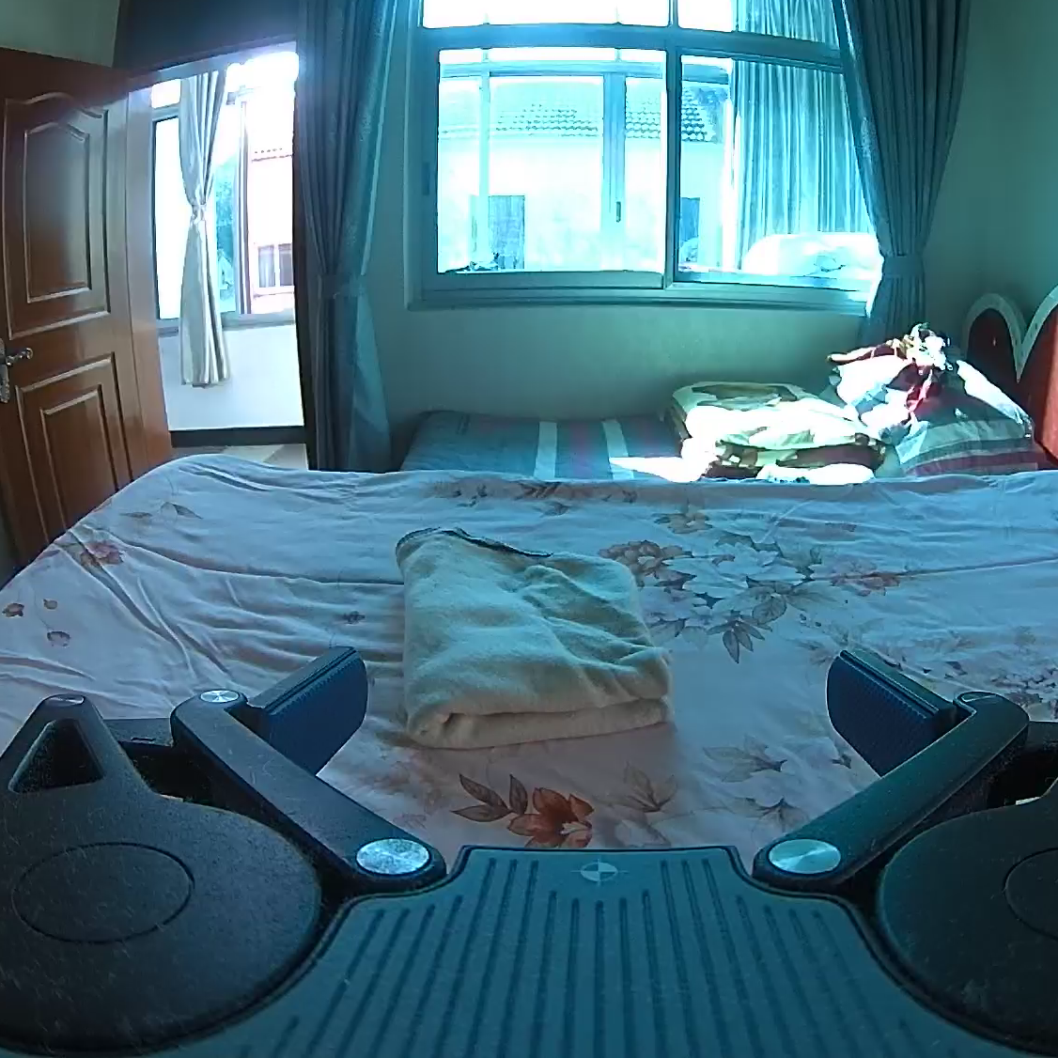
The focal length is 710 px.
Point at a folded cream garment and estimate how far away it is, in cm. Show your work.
Pixel: (526, 648)
Opposite edges: (403, 641), (648, 629)
Apparent size = √((648 − 403)² + (641 − 629)²) = 245 px
Actual size ≈ 20.0 cm
Distance from the camera = focal length × actual size ÷ apparent size = 710 × 20.0 ÷ 245 = 58.0 cm
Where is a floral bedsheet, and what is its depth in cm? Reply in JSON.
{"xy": [882, 586], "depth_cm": 72.8}
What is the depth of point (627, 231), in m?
2.394
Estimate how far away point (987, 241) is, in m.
2.203
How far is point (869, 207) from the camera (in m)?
2.213
